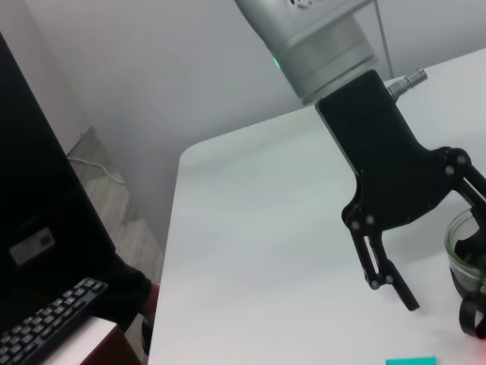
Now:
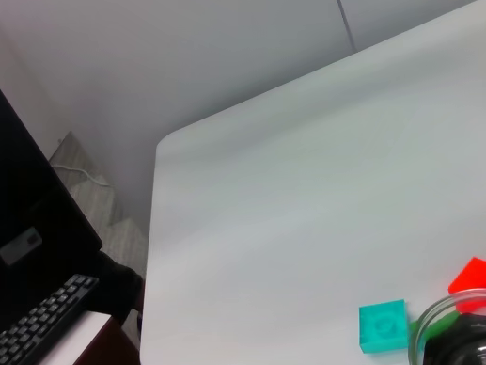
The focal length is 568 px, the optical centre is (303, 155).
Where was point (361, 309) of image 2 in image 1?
[388, 361]
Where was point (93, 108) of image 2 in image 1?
[120, 111]
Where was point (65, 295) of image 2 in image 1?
[72, 298]
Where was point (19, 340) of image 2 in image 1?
[21, 340]
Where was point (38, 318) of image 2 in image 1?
[42, 319]
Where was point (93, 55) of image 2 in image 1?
[125, 59]
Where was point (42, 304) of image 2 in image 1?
[49, 305]
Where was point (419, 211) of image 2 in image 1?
hidden
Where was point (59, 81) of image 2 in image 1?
[88, 81]
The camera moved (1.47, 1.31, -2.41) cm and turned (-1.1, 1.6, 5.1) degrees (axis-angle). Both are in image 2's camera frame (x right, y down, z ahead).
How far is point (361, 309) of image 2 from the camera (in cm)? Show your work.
In image 1: (388, 361)
Lens distortion: small
With the camera's turn undone = (388, 361) rotated by (1.1, -1.6, -5.1) degrees = (389, 340)
Disparity in y = 340 - 309 = 31 px
Pixels from centre = 340 - 155 = 185 px
Depth = (focal length × move down - pixels from centre × move ahead) / disparity = (568 × 1.31 - 185 × (-2.41)) / 31 = (744.08 - (-445.85)) / 31 = 1189.93 / 31 = 38.4 cm
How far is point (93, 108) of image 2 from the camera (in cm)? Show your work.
In image 1: (120, 111)
Lens distortion: small
With the camera's turn undone = (120, 111) rotated by (1.1, -1.6, -5.1) degrees = (98, 117)
Disparity in y = 117 - 108 = 9 px, too small to triangulate
Estimated depth ≈ 74.5 cm
